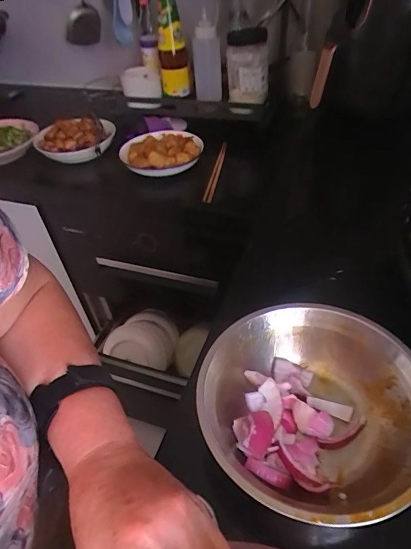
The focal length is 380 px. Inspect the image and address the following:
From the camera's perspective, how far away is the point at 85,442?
265mm

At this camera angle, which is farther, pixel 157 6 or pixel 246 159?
pixel 246 159

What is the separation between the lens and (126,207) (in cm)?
96.8

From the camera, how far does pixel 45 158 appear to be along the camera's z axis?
3.231ft

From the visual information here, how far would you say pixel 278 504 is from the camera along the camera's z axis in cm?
26.2

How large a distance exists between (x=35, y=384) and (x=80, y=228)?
73.1 centimetres

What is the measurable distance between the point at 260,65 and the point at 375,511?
2.999 ft

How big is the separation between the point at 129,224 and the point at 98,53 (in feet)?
1.906

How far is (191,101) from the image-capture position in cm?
99.6

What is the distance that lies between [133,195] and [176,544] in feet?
2.812

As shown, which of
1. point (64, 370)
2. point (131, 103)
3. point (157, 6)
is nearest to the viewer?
point (64, 370)

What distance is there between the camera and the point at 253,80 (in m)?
0.901

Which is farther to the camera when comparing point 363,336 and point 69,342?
point 363,336

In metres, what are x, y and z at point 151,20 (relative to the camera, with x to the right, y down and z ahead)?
(-0.134, -0.633, 0.982)

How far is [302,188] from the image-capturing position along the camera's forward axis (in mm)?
1048

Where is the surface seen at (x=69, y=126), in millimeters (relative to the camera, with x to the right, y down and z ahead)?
(-339, -368, 968)

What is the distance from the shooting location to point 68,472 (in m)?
0.269

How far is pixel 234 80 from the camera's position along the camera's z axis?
36.81 inches

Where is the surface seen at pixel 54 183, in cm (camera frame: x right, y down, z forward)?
(-38.5, -23.1, 98.5)

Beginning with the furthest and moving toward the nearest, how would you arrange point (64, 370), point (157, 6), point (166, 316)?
point (166, 316), point (157, 6), point (64, 370)

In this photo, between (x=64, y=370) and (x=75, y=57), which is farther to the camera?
(x=75, y=57)

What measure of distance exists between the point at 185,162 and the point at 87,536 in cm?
74.3

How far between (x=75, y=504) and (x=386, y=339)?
0.303 meters
